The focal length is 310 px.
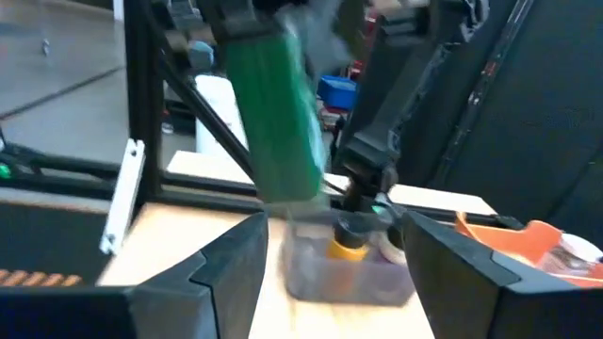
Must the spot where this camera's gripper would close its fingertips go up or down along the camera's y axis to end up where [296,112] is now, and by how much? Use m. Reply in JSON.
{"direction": "up", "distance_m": 0.041}

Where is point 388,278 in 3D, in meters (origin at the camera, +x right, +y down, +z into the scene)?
(0.106, 0.134, 0.379)

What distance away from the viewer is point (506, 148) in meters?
1.198

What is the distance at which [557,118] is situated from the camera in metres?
1.130

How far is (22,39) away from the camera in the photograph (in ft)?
11.071

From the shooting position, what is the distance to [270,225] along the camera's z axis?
0.503m

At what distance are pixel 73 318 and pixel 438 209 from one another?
2.248ft

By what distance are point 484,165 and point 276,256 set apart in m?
1.115

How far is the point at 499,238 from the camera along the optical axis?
1.850 ft

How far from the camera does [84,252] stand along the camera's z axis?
1330 millimetres

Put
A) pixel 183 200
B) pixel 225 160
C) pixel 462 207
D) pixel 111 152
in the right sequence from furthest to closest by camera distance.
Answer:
pixel 111 152
pixel 462 207
pixel 225 160
pixel 183 200

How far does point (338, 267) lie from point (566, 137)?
4.183 ft

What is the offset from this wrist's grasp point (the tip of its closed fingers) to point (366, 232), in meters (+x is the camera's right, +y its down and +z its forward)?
(0.063, 0.053, 0.249)

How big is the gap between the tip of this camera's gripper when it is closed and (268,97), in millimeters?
52

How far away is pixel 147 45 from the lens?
1.230 feet

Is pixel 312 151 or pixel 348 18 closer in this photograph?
pixel 312 151

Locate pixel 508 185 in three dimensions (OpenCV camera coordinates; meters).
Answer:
(0.851, 0.063, 1.262)

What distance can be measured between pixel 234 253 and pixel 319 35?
117mm

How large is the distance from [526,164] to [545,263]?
91.8cm

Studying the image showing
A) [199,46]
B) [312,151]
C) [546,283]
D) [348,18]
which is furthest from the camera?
[199,46]

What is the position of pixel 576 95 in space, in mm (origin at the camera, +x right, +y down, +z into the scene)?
(980, -271, 1091)

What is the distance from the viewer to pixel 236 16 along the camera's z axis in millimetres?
108

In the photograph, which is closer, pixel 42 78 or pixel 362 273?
pixel 362 273

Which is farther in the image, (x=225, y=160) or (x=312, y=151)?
(x=225, y=160)

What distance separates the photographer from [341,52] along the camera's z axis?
176 mm

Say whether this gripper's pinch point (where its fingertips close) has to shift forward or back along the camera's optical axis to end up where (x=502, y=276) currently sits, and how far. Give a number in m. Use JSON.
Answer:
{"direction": "back", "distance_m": 0.047}

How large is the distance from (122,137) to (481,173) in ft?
7.161
